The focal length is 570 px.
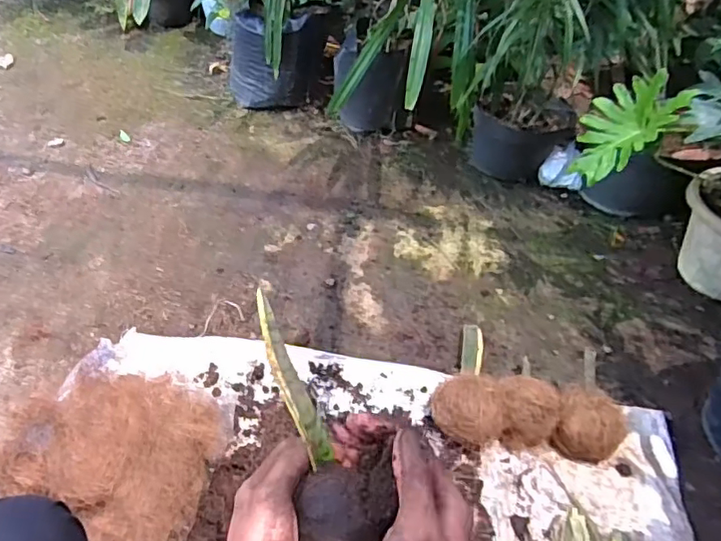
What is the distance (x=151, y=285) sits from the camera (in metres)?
1.10

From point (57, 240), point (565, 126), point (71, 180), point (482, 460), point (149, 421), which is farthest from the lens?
point (565, 126)

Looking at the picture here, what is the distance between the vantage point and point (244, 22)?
1442 mm

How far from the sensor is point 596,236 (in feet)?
4.38

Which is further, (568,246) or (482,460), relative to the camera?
(568,246)

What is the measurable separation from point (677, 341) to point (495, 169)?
52.5 centimetres

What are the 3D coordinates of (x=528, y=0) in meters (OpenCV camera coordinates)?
(0.304, -0.507, 1.107)

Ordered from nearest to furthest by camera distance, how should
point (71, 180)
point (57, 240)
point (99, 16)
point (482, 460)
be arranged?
point (482, 460), point (57, 240), point (71, 180), point (99, 16)

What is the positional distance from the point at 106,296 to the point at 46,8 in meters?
1.40

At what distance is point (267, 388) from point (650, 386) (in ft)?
2.13

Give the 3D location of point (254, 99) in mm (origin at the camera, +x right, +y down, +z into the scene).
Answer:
(-297, -472, 1515)

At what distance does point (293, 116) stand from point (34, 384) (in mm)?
962

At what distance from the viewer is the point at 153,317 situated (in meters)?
1.05

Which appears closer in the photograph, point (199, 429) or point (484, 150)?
point (199, 429)

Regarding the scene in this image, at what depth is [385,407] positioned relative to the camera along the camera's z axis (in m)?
0.97

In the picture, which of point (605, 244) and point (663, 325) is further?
point (605, 244)

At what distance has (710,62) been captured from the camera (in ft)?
4.42

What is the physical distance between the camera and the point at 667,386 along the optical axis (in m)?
1.08

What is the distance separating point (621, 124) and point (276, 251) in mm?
655

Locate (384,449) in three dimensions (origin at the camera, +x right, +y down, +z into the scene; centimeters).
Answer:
(1.1, 11.1, 37.0)

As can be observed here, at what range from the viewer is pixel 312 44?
4.972ft

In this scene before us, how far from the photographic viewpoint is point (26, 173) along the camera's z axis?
1272 millimetres

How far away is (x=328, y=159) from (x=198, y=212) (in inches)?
14.36
